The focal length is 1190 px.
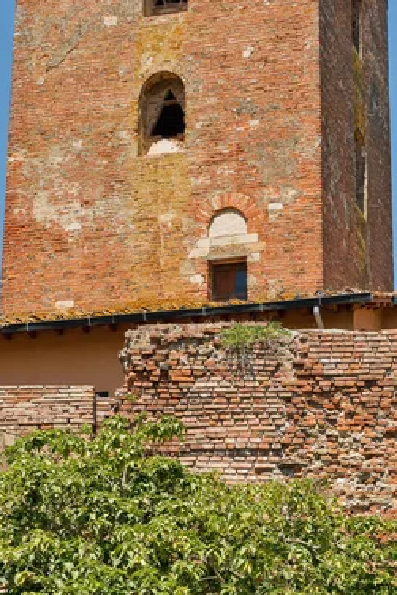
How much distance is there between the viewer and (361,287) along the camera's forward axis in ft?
65.9

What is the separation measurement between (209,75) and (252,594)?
12.4m

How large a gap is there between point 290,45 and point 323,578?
1214 cm

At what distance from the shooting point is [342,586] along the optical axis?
8.95 m

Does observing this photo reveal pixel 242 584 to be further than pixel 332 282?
No

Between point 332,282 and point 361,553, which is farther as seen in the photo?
point 332,282

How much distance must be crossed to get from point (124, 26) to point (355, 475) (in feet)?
37.9

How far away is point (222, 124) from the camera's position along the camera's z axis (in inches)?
766

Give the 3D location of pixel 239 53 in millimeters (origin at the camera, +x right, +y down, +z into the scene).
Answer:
(679, -4027, 19674)

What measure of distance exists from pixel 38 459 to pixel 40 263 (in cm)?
1046

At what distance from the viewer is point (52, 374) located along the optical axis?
1580 centimetres

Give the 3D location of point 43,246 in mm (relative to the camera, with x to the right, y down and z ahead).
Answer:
(-2572, -853, 19857)

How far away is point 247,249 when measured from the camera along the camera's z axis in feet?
61.5

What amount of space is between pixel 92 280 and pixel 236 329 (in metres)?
7.61

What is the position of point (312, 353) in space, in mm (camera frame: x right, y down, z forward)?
(1136, 560, 11862)

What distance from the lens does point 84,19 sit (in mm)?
20870

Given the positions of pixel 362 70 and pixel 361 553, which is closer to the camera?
pixel 361 553

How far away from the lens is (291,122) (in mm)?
19032

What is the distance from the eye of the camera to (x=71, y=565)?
338 inches

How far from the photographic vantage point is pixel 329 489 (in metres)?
11.4

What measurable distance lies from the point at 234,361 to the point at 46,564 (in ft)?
12.1

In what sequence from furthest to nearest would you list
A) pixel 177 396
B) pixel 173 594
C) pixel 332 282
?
1. pixel 332 282
2. pixel 177 396
3. pixel 173 594

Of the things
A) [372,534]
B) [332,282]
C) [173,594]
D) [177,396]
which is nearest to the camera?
[173,594]
